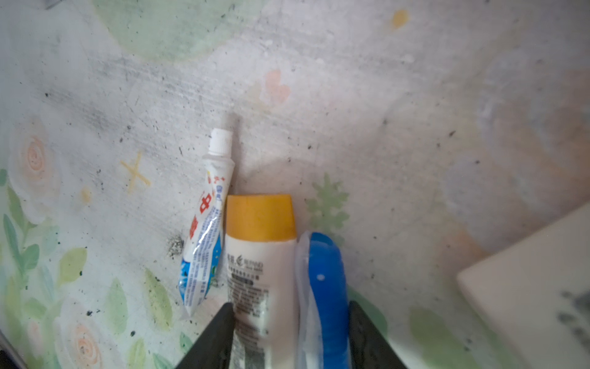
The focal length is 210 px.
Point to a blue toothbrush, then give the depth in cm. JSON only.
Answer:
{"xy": [326, 271], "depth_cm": 8.4}

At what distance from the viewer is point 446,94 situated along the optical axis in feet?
0.27

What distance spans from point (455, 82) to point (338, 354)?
111 mm

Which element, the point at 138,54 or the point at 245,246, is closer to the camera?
the point at 245,246

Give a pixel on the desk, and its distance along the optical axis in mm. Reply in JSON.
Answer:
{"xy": [383, 95], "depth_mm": 91}

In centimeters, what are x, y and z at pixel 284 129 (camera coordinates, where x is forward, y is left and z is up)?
(10.7, 0.2, 3.0)

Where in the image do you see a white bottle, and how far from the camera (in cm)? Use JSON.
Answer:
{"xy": [258, 255], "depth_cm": 8.6}

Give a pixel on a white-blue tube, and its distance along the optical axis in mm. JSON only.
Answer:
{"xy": [207, 230], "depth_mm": 114}

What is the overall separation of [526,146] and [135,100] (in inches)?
8.25

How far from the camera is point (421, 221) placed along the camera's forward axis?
9.0cm

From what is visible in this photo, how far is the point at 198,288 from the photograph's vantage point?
11.9cm

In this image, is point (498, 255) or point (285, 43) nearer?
point (498, 255)

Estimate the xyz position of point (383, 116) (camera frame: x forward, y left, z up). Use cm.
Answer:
(9.1, -4.2, 3.1)

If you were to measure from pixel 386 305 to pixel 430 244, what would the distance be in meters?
0.03

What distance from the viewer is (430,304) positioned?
0.299ft

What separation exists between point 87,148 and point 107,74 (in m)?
0.06

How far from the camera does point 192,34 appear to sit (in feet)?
0.40

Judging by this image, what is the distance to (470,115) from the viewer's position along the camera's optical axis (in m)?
0.08

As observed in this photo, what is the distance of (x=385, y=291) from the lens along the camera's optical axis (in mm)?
97

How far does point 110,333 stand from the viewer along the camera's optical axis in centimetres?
17.9

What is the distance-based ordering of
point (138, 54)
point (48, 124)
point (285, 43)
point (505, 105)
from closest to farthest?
point (505, 105) → point (285, 43) → point (138, 54) → point (48, 124)
